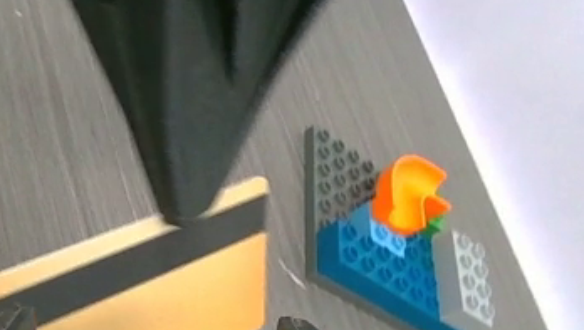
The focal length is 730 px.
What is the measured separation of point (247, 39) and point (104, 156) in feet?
0.736

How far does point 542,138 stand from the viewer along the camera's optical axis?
726 millimetres

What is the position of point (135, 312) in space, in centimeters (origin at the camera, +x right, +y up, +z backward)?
(-4.1, -3.8, -18.3)

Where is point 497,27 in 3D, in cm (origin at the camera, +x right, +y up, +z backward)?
(19.3, 13.0, -76.7)

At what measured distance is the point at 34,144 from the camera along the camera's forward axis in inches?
13.74

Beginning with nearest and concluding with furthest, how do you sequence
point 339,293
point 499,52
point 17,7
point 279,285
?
point 17,7, point 279,285, point 339,293, point 499,52

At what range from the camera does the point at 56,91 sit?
378 mm

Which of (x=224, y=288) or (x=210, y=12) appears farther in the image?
(x=224, y=288)

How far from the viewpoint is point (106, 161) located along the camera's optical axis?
381 mm

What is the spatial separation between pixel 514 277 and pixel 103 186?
17.16 inches

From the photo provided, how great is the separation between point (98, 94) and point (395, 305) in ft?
0.757

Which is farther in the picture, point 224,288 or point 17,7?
point 17,7

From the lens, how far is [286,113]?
0.536m

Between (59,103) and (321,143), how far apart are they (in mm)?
211

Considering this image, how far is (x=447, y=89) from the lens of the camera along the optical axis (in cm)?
79.4

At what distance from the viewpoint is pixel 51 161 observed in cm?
35.2

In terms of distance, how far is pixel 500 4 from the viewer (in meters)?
0.769

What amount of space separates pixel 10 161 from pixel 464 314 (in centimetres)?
30.6

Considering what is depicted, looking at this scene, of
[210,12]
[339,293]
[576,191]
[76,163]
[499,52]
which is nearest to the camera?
[210,12]

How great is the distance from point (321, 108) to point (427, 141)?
14.7 centimetres

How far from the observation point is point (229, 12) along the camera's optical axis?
16.6cm

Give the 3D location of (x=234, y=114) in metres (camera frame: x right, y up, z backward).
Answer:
(-0.015, 0.012, -0.181)

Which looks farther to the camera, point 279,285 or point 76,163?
point 279,285
